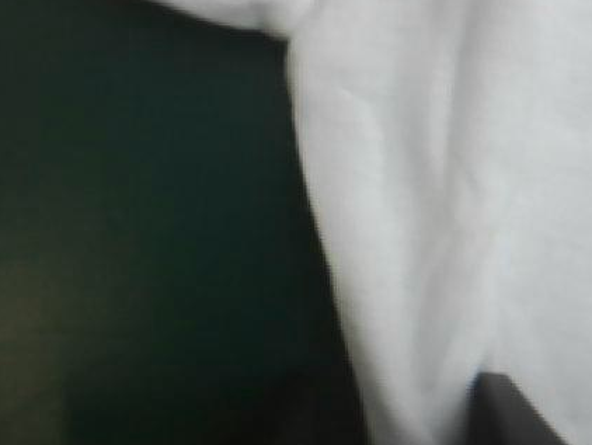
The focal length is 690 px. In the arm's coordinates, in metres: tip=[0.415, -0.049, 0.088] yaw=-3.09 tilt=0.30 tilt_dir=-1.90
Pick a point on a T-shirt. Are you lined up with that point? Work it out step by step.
T-shirt: at (574, 145)
Going straight down, the gripper lands at: (401, 422)
Error right in the image ≈ 0.031 m
Error up in the image ≈ 0.047 m
Image right, in the arm's axes = (cos(yaw), sin(yaw)) = (cos(-3.09), sin(-3.09)) = (-0.999, -0.052)
Image up, in the arm's axes = (-sin(yaw), cos(yaw)) = (0.052, -0.999)
Move = error right * image right + error up * image up = 0.031 * (-0.999, -0.052) + 0.047 * (0.052, -0.999) = (-0.029, -0.049) m
New position = tip + move = (0.415, -0.049) + (-0.029, -0.049) = (0.386, -0.098) m
Distance to move = sqrt((-0.029)^2 + (-0.049)^2) = 0.057 m
Lined up (within 0.02 m)? 0.057 >= 0.02, so no
